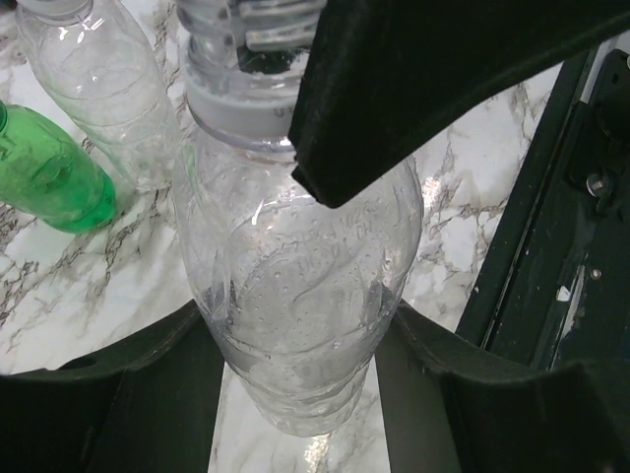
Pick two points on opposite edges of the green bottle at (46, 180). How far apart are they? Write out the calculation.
Real size: about 5.8 cm
Endpoints: (30, 213), (68, 136)
Apparent size = sqrt((68 - 30)^2 + (213 - 136)^2) = 86 px
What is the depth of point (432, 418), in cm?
6.8
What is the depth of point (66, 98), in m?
0.203
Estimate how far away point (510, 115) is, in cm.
42.6
